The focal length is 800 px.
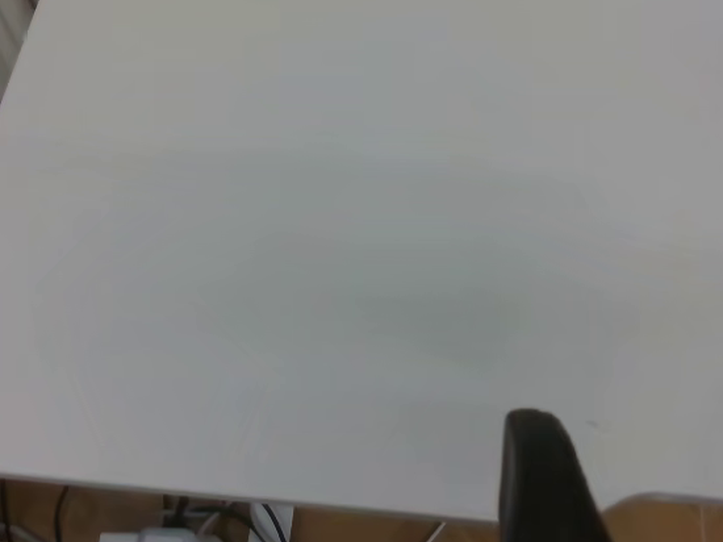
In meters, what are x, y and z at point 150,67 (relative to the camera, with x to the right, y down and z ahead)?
(-0.155, -0.150, 0.602)

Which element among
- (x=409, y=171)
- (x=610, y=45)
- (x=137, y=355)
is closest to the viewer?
(x=137, y=355)

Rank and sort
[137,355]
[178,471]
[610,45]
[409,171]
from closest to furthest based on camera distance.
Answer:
[178,471], [137,355], [409,171], [610,45]

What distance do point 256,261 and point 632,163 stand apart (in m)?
0.264

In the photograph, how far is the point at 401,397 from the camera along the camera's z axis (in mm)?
486

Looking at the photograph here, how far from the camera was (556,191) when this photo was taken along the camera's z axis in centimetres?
54.4

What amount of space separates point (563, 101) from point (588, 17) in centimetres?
8.1

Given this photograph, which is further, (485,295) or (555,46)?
(555,46)

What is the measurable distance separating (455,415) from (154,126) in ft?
0.967

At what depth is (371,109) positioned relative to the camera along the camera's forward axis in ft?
1.900

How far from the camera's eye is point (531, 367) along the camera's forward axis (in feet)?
1.612

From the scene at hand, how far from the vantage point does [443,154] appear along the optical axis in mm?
561

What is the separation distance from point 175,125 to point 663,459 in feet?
1.280

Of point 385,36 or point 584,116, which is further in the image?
point 385,36

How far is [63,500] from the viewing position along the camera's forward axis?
4.270 ft

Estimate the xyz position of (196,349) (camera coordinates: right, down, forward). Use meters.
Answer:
(-0.103, 0.049, 0.505)

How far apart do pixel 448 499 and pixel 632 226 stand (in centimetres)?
21.7

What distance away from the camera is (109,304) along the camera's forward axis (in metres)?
0.520

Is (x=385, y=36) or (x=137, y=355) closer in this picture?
(x=137, y=355)

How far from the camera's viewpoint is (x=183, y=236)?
1.772ft

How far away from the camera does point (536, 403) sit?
482 millimetres

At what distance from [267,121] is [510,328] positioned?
0.227 m

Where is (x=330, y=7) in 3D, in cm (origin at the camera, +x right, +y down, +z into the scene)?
(-2.3, -20.2, 62.2)
